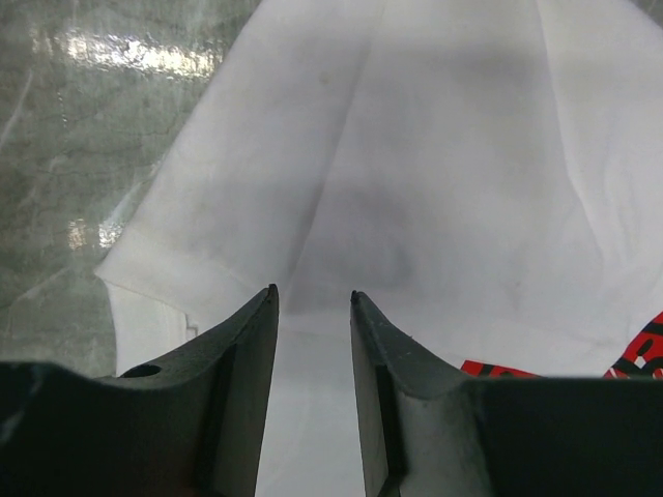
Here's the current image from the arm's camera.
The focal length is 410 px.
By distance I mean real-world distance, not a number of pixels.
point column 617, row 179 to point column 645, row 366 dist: 118 millimetres
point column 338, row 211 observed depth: 169 millimetres
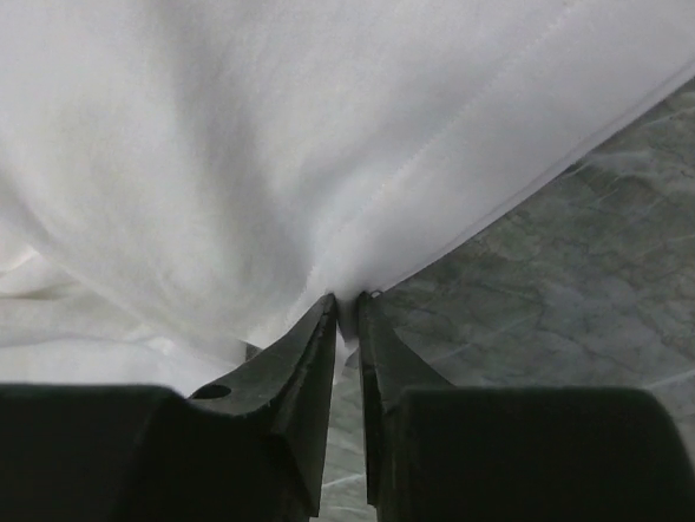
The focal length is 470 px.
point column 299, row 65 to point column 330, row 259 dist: 55 millimetres
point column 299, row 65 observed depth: 104 millimetres
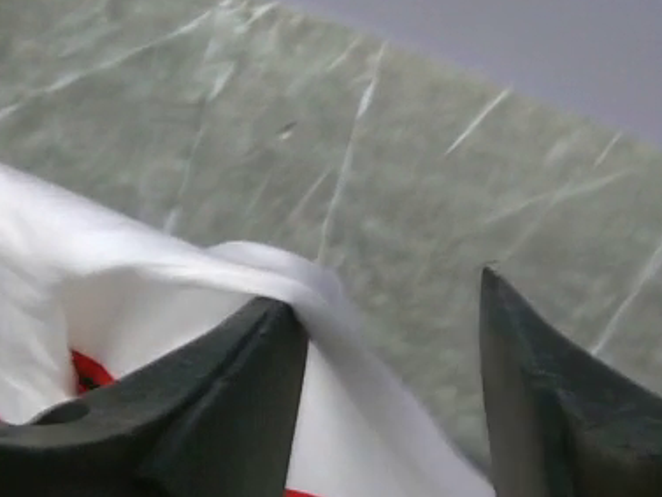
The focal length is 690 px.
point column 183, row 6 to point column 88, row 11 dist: 67 millimetres
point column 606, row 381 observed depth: 85 millimetres
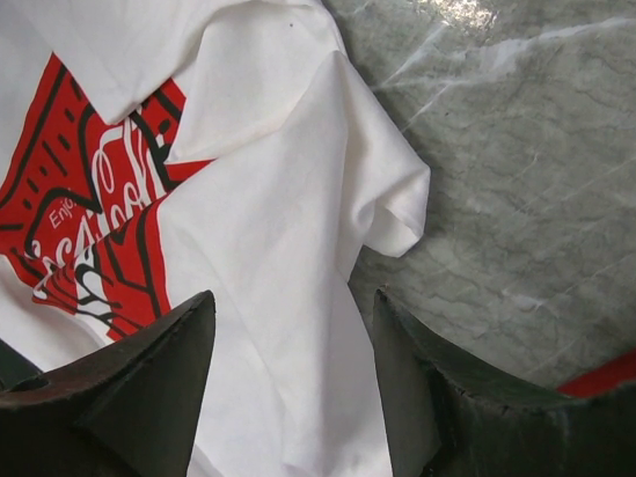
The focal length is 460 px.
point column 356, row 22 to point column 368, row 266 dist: 116 millimetres
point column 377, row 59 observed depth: 206 millimetres
